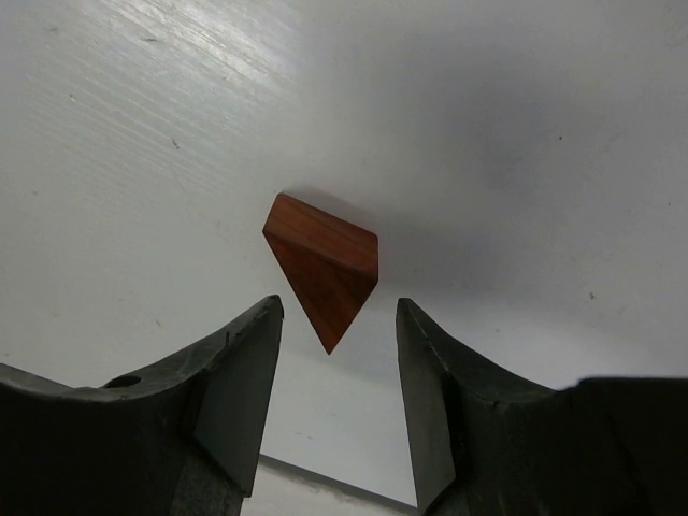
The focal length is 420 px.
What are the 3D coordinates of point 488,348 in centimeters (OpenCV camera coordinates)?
(6.4, 4.4, 19.9)

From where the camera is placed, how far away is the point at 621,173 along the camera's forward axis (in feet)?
0.481

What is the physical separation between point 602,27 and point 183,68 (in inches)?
5.02

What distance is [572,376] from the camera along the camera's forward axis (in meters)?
0.207

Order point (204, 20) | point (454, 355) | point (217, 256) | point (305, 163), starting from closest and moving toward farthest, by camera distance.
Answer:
1. point (454, 355)
2. point (204, 20)
3. point (305, 163)
4. point (217, 256)

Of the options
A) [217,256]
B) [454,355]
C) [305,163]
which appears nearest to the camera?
[454,355]

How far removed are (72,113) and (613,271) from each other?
0.211 metres

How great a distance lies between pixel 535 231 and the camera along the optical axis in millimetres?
161

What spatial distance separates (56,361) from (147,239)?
106 mm

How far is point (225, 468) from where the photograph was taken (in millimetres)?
88

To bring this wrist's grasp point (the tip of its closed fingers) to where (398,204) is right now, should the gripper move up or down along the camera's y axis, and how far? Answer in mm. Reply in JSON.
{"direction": "up", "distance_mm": 37}

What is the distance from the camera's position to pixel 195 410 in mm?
71

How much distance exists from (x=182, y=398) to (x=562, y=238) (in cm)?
14.7

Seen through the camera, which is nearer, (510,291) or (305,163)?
(305,163)

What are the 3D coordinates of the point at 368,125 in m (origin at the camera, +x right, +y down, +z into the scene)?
(0.005, -0.044, 0.141)

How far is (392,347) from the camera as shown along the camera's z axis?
0.201 metres

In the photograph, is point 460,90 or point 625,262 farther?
point 625,262

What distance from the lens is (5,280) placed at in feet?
0.618

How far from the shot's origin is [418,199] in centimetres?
15.6

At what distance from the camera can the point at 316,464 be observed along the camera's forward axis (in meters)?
0.264

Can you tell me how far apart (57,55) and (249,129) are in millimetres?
63

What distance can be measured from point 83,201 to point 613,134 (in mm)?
194

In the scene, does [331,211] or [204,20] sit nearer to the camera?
[204,20]

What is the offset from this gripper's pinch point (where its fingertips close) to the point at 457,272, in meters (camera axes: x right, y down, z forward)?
(0.049, -0.012, 0.025)

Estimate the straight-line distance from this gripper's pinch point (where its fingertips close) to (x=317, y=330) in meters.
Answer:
0.012

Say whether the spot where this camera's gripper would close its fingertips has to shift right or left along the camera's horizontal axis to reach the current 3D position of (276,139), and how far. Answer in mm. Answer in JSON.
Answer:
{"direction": "left", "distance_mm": 21}

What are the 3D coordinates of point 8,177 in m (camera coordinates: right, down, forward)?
(-0.131, -0.030, 0.159)
